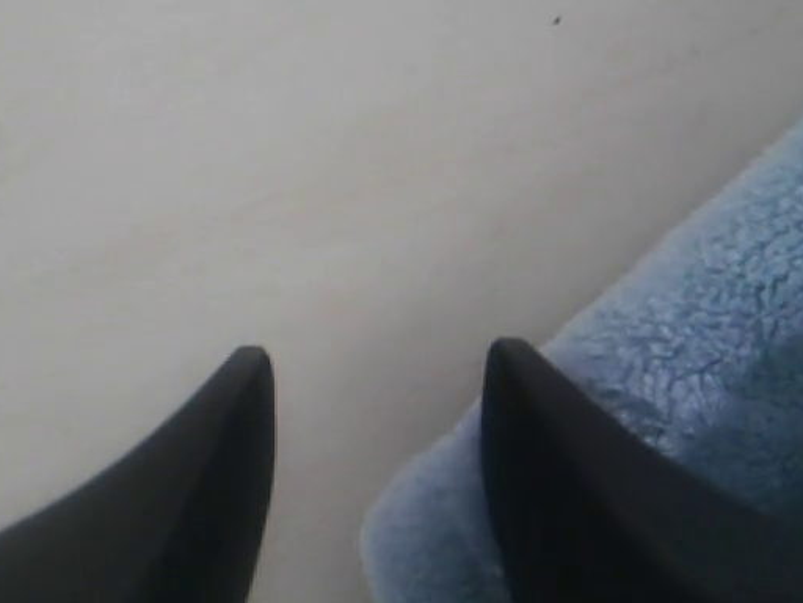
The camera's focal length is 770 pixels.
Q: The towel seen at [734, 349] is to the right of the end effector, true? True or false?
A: true
